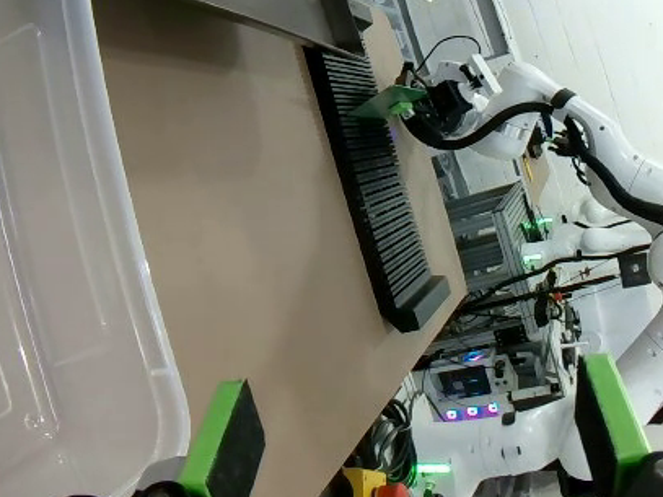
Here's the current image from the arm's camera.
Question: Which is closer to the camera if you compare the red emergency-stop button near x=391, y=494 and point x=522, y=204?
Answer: The red emergency-stop button near x=391, y=494

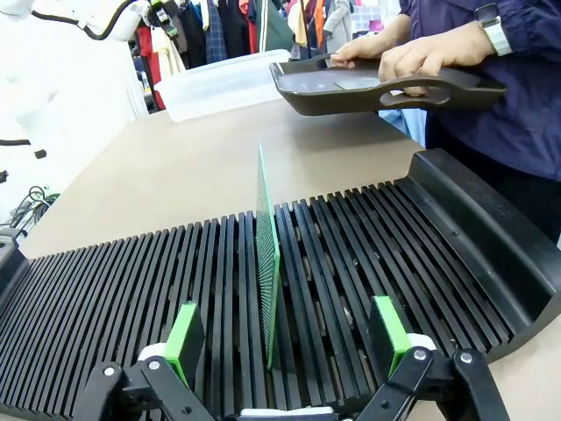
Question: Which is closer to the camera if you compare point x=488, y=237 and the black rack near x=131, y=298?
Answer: Point x=488, y=237

